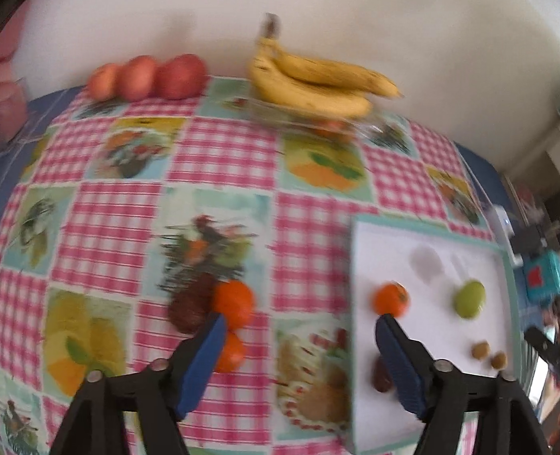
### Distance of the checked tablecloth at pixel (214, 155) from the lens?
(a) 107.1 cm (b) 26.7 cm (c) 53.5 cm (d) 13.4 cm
b

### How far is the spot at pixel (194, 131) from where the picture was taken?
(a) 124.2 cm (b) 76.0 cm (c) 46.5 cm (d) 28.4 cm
d

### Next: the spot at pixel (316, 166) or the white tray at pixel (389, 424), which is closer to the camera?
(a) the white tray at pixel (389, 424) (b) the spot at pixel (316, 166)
a

